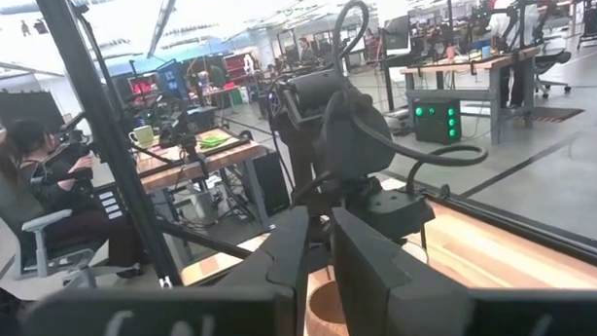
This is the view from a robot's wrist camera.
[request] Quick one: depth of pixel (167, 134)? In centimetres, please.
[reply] That's 240.3cm.
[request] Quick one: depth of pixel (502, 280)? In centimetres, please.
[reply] That's 61.7cm.
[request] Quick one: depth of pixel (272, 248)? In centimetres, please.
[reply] That's 7.0cm.
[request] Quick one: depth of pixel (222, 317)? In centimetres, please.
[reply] That's 3.6cm.
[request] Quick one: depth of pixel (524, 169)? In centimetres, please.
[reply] That's 301.4cm.
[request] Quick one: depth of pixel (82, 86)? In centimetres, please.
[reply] That's 56.8cm.
